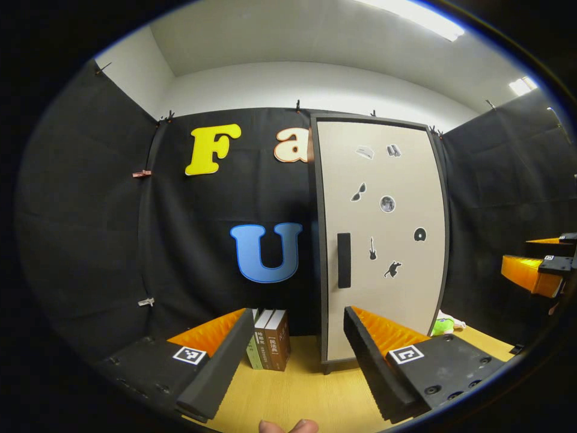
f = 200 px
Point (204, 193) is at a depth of 85.9 cm.
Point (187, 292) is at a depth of 78.9 cm.
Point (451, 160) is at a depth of 89.5 cm.
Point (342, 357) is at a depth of 42.2 cm.
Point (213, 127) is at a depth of 91.0 cm.
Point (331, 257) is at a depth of 43.9 cm.
